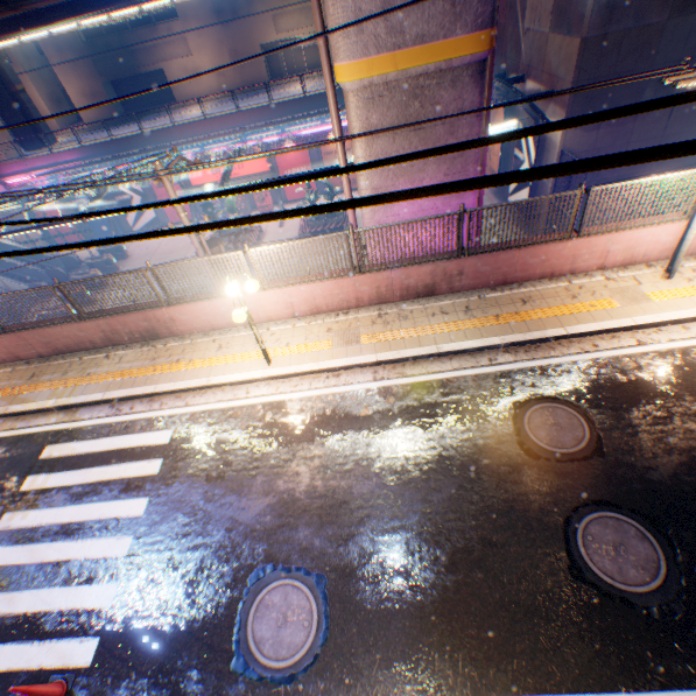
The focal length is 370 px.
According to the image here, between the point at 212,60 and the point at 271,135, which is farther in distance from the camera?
the point at 212,60

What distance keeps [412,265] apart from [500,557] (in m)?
6.20

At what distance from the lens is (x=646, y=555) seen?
17.6 feet

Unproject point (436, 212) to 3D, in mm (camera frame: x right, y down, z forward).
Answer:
(2338, -3599, 9915)

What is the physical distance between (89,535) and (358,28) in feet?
35.9

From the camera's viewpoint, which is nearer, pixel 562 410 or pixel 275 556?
pixel 275 556

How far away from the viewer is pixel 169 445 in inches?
317

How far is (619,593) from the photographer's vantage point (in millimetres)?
5118

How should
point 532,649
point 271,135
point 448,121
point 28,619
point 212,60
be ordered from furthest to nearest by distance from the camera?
point 212,60, point 271,135, point 448,121, point 28,619, point 532,649

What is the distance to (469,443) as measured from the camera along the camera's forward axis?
6983 mm

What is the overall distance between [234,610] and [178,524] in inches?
75.6

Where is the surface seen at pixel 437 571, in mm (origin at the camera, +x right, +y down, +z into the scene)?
(1322, 3316, 5620)

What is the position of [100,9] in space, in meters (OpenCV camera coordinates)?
(-14.87, -20.32, 21.74)

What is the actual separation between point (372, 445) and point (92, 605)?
5.32m

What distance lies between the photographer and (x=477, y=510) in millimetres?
6144

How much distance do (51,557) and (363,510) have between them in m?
5.75

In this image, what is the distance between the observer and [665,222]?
28.0ft

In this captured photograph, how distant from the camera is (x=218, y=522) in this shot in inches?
263

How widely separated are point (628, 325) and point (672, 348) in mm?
839

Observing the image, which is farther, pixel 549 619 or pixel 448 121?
pixel 448 121

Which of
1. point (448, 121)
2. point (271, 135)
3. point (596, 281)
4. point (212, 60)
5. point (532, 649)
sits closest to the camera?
point (532, 649)

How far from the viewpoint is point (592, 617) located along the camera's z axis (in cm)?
499

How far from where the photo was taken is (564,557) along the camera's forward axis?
5.50 metres
